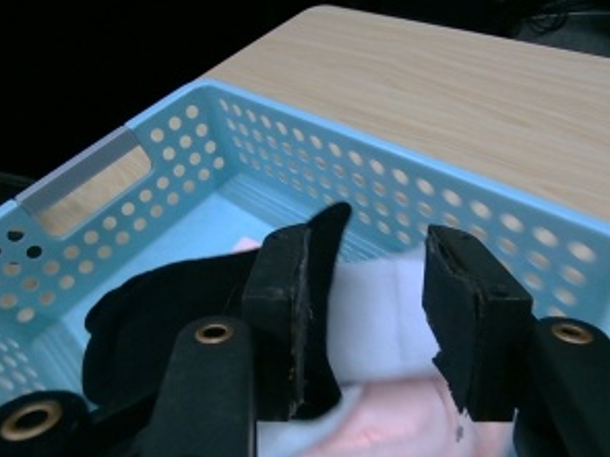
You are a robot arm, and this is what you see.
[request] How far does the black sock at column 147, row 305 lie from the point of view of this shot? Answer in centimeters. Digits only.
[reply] 27.4
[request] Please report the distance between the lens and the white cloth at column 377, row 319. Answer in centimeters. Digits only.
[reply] 22.4
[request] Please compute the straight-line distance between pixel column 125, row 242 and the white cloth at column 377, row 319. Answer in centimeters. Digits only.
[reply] 19.2
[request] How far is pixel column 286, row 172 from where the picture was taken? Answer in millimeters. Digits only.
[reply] 313
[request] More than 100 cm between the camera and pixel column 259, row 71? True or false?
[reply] False.
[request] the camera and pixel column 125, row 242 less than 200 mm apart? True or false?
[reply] False.
